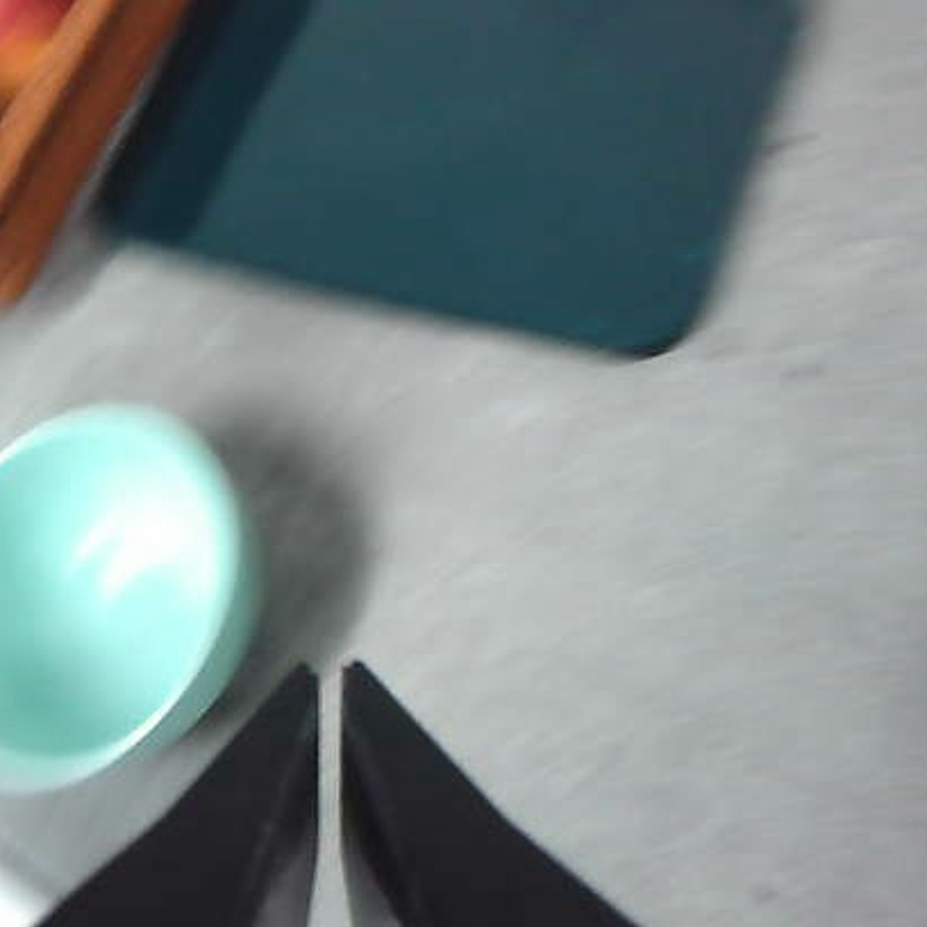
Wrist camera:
Tell the distance of the fingers tips to the teal bowl at (76,594). (in centimeters) Digits only.

27.4

